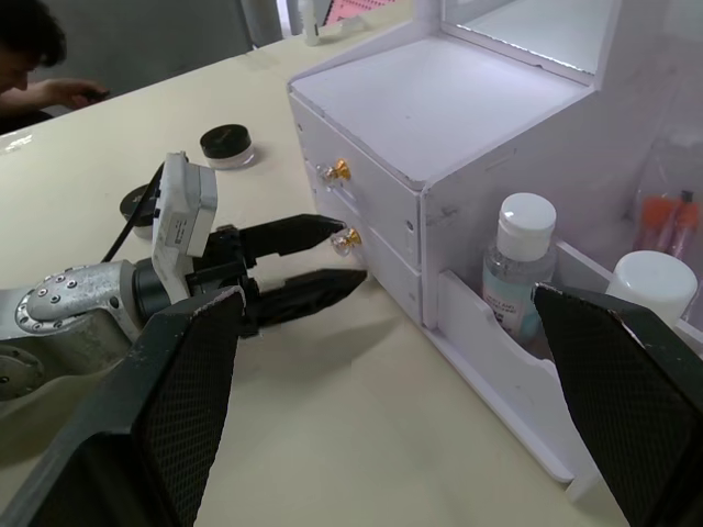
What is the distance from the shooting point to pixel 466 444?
0.760 feet

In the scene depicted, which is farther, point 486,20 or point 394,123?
point 486,20

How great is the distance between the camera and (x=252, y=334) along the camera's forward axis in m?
0.268

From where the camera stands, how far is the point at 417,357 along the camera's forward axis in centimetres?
27.3

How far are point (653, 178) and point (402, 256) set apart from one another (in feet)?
0.601

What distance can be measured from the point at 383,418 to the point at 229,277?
12.0 cm

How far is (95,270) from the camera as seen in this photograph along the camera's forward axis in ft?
0.857

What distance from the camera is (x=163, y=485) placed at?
0.060 meters

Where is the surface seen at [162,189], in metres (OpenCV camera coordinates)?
(-0.096, -0.035, 0.222)

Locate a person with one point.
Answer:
(34,54)

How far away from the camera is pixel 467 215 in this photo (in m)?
0.218

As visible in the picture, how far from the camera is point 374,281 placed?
31.7cm

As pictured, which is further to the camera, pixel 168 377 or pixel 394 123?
pixel 394 123

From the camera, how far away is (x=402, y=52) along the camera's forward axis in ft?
1.031

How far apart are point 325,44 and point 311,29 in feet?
0.103

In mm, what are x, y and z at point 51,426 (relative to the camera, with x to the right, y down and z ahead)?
(-184, 103, 265)

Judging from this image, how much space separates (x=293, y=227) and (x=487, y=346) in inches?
5.51
